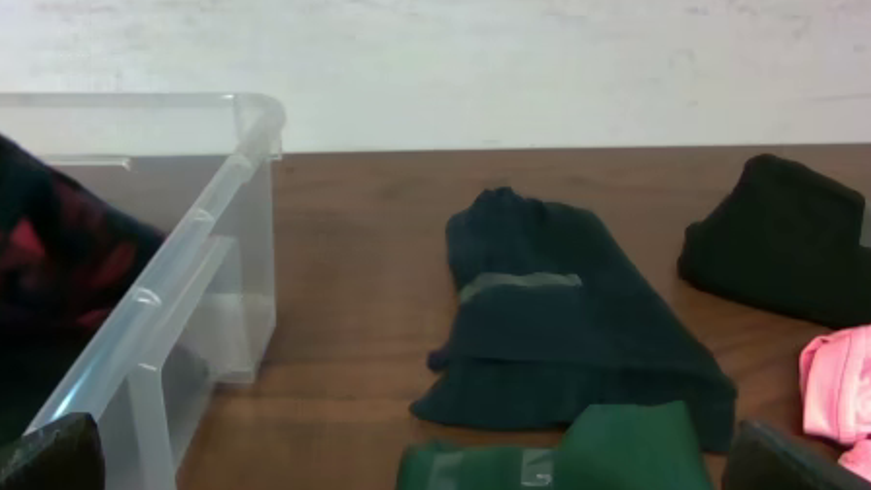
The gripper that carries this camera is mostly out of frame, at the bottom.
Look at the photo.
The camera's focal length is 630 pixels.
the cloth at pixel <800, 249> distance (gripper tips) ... 38 centimeters.
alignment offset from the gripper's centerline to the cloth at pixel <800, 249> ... 24 centimeters to the right and 10 centimeters down.
